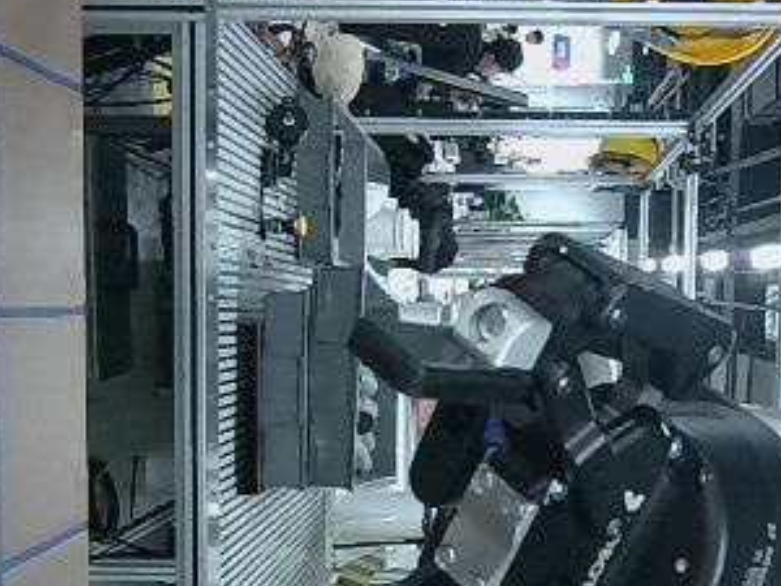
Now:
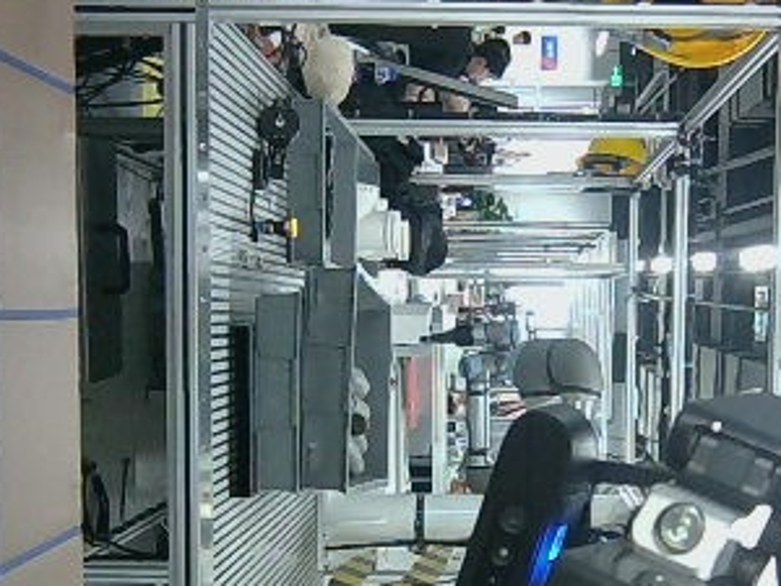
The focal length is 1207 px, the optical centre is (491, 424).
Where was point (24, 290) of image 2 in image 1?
[30, 287]
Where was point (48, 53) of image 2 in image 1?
[55, 51]
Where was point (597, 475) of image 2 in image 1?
moved
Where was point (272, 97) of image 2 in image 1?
[281, 96]
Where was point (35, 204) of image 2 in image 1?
[41, 201]
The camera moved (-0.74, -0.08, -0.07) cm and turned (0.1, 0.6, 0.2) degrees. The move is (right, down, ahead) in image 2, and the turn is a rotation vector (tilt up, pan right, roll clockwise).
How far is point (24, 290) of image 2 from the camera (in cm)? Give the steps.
Same point in image 1: (30, 287)
Lens distortion: small
Corrected for the turn = (30, 287) rotated by (-0.1, -0.6, -0.2) degrees = (15, 290)
Parallax in x = 15 − 24 = -9 px, too small to triangulate
Depth by eye ≈ 117.0 cm
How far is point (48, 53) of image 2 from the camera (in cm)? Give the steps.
Same point in image 1: (55, 51)
Lens distortion: small
Corrected for the turn = (55, 51) rotated by (-0.1, -0.6, -0.2) degrees = (40, 53)
Parallax in x = 40 − 48 = -8 px, too small to triangulate
Depth by eye ≈ 120.7 cm
